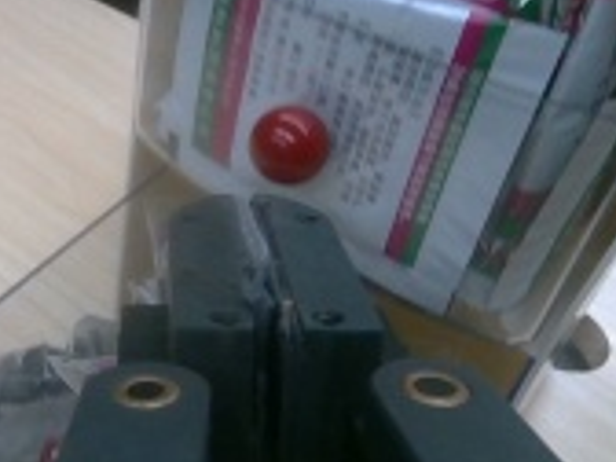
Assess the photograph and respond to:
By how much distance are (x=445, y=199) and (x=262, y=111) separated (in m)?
0.044

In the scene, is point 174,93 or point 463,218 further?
point 174,93

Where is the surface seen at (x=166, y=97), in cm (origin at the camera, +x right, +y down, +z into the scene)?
(-3.8, -3.6, 20.8)

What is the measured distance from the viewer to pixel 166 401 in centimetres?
6.9

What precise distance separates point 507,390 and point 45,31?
0.383m

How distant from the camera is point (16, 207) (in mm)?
343

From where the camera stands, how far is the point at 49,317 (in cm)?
22.1

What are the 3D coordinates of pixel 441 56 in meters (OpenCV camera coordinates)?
(0.024, -0.033, 0.155)

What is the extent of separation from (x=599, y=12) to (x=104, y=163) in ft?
0.896

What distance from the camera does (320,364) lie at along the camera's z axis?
0.265ft

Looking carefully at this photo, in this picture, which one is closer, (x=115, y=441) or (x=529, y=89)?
(x=115, y=441)

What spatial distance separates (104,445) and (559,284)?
13.9cm

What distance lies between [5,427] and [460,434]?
0.518 feet

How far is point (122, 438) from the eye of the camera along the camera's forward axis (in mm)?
63

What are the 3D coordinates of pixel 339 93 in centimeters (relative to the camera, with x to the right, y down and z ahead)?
(0.6, -2.9, 16.9)

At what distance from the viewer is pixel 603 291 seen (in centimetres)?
39.4

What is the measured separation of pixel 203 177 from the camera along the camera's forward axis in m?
0.205

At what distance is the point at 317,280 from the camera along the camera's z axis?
9.1cm

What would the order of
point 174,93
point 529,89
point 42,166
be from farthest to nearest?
point 42,166, point 174,93, point 529,89

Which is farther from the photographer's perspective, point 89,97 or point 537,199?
point 89,97

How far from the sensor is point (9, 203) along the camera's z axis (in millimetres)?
343

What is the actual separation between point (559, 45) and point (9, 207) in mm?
263

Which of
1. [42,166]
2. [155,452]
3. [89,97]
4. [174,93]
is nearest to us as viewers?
[155,452]
